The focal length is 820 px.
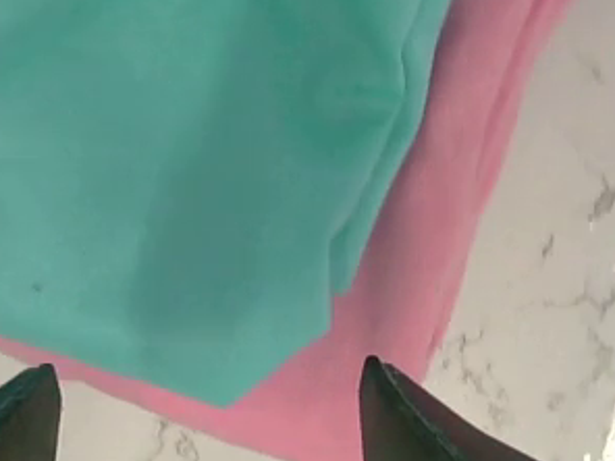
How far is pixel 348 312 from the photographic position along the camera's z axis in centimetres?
21.3

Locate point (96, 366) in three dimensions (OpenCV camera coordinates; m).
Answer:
(-0.052, 0.034, 0.195)

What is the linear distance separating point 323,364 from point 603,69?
12.3 cm

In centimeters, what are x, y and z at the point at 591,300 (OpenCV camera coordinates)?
(9.0, 2.3, 27.3)

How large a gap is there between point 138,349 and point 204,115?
56mm

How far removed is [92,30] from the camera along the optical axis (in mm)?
175

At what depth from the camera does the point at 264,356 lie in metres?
0.191

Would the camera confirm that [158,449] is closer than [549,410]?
No

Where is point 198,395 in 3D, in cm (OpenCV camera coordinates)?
(-2.6, 4.0, 19.2)

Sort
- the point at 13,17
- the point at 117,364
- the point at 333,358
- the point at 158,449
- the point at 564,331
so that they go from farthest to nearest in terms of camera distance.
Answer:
the point at 158,449, the point at 564,331, the point at 333,358, the point at 117,364, the point at 13,17

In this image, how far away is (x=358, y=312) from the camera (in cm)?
21.3

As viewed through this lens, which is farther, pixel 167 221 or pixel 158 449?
pixel 158 449

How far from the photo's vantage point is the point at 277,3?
18.0cm

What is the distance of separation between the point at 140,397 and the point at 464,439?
130 millimetres

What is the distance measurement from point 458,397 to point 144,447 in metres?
0.121

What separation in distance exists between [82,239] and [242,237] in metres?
0.036

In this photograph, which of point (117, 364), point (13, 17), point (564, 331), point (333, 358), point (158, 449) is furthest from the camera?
point (158, 449)

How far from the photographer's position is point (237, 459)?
0.306 m

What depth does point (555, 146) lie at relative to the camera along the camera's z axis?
262 millimetres

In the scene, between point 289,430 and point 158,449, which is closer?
point 289,430

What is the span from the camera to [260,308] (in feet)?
0.619

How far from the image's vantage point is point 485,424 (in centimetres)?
28.9

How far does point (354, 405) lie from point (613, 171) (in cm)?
11.2
